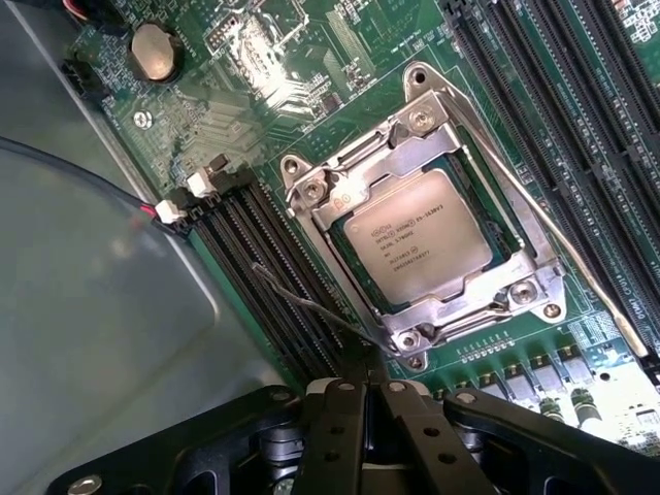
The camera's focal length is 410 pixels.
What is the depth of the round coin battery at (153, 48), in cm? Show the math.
Actual size ≈ 2.0 cm
Edges: (153, 24), (153, 79)
Size in pixels = 79 − 24 = 55 px
Distance = focal length × actual size / size in pixels = 410 × 2.0 / 55 = 14.9 cm
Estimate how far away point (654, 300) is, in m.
0.133
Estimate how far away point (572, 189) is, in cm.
13.0
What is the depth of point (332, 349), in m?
0.179
